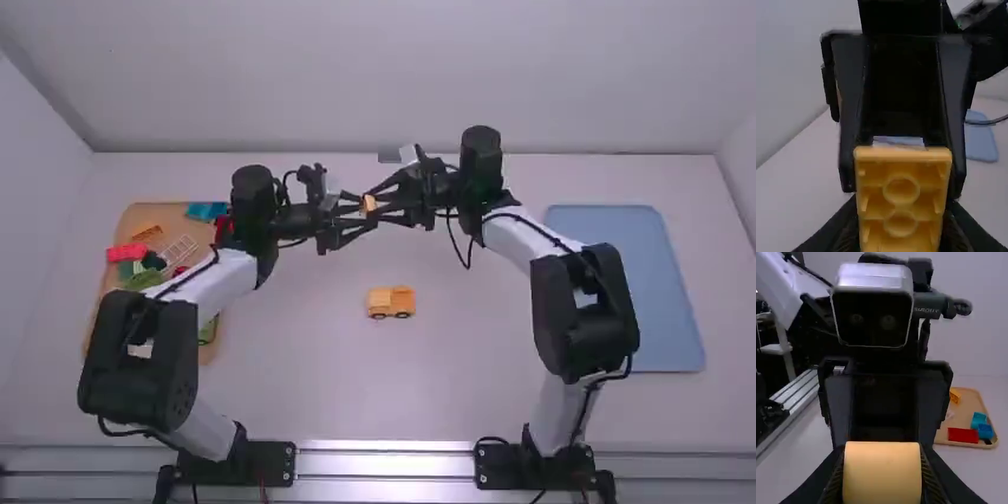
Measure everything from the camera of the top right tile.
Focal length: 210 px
[request] How far are you from the yellow block seen at column 902, row 208? Measure from the fingertips. I need it in centimetres. Number only.
[reply] 2.6
